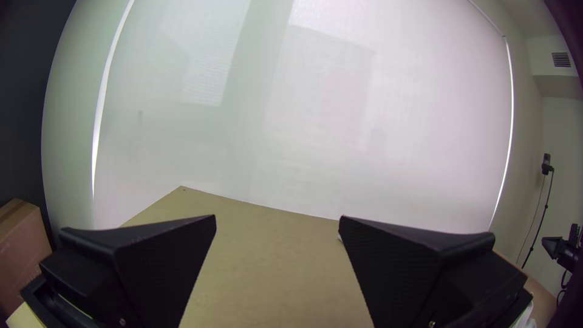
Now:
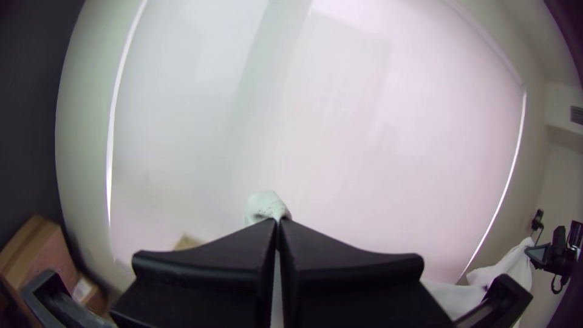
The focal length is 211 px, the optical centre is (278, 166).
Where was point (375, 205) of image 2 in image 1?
[395, 128]
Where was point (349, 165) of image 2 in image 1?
[362, 83]
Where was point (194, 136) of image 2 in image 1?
[194, 67]
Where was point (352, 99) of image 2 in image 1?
[352, 25]
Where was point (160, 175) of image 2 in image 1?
[152, 118]
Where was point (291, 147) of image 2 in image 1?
[300, 66]
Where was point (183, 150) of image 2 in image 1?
[180, 84]
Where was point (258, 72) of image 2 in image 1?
[260, 5]
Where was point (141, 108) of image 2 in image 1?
[137, 53]
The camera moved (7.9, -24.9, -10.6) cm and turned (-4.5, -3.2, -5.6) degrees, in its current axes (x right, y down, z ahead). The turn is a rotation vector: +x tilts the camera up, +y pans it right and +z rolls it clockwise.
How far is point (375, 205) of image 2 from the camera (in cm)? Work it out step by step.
In image 1: (395, 128)
Lens distortion: too large to triangulate
Depth ~ 63.3 cm
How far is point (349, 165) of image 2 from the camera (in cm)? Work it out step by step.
In image 1: (362, 83)
Lens distortion: too large to triangulate
Depth ~ 60.6 cm
